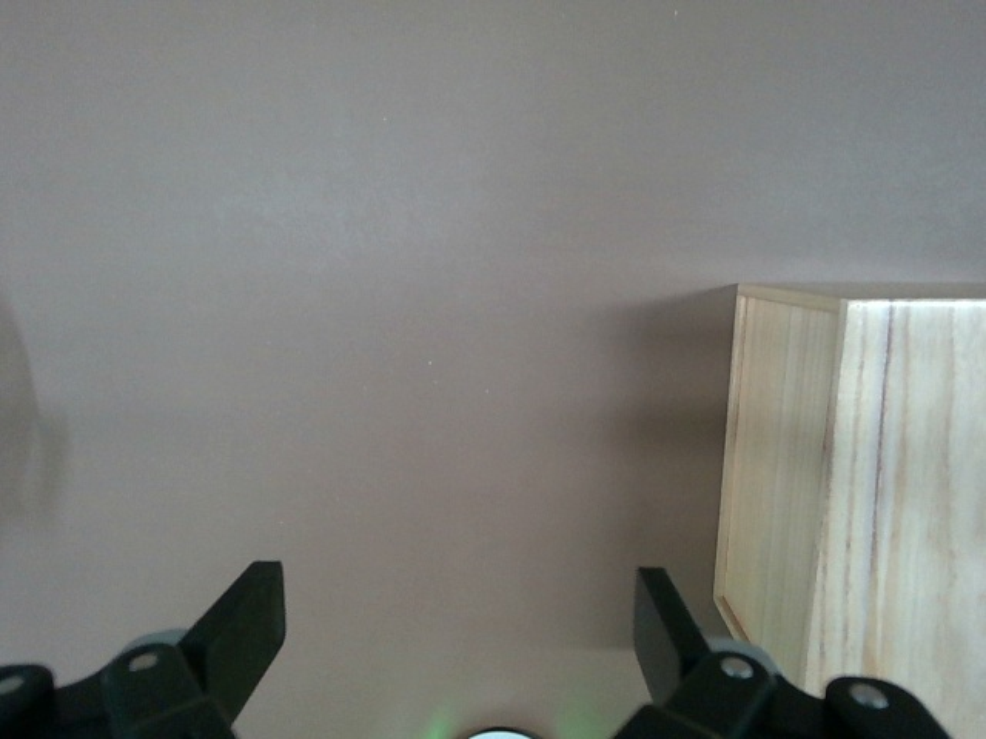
Measure the gap from the fingertips to the box seen at (861, 525). (Unit: m) 0.359 m
